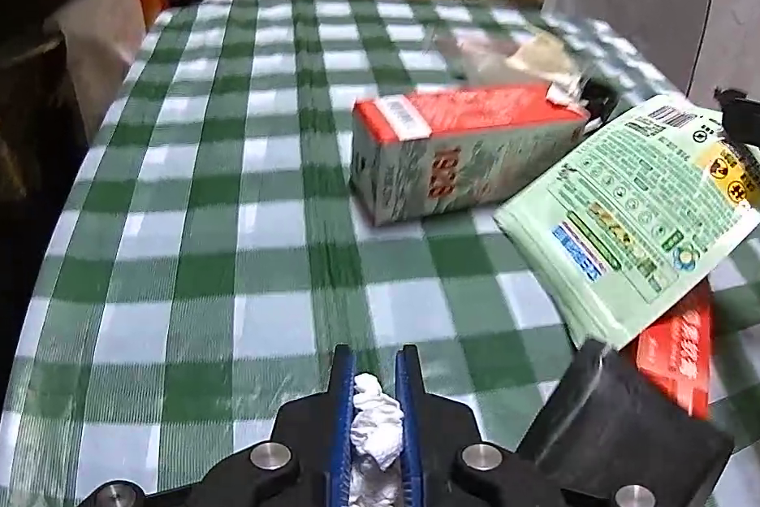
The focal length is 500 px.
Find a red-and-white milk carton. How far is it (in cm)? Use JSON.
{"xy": [459, 153], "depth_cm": 22.6}
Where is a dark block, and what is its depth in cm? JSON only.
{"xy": [621, 429], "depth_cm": 13.7}
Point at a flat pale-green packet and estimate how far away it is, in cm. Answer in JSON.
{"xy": [629, 218], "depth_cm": 20.3}
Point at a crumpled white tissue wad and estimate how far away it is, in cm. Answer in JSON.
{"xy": [377, 461], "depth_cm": 9.4}
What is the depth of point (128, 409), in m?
0.161
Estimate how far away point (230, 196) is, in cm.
24.7
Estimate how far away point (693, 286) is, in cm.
17.2
